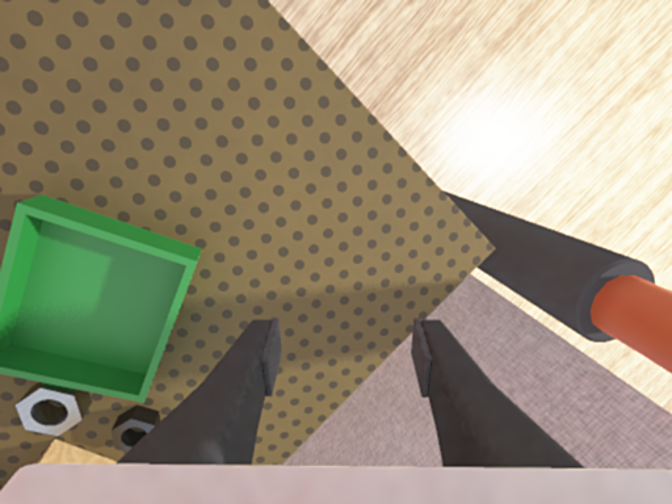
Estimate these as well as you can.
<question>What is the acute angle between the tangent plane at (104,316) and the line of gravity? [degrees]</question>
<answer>about 90°</answer>
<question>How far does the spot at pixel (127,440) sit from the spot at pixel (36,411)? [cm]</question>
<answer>about 7.0 cm</answer>
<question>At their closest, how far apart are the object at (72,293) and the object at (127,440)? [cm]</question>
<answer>about 2.7 cm</answer>
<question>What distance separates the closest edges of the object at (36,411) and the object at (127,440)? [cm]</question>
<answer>about 2.4 cm</answer>
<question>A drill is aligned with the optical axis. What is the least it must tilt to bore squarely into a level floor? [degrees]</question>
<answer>about 22°</answer>
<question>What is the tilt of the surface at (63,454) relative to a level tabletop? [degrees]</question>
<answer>about 90°</answer>
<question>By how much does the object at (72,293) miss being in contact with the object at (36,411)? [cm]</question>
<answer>about 1.2 cm</answer>
